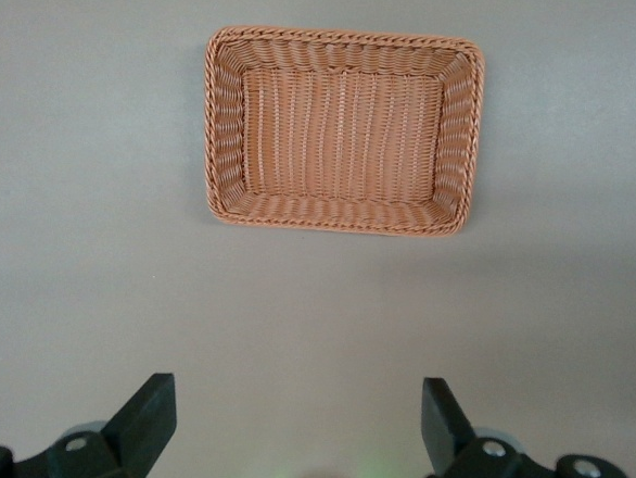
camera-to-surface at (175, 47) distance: 57.7 cm
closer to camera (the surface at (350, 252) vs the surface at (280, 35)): The surface at (280, 35)
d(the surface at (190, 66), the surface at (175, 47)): 3.2 cm
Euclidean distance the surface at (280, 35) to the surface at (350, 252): 30.5 cm
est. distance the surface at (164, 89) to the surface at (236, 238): 23.0 cm
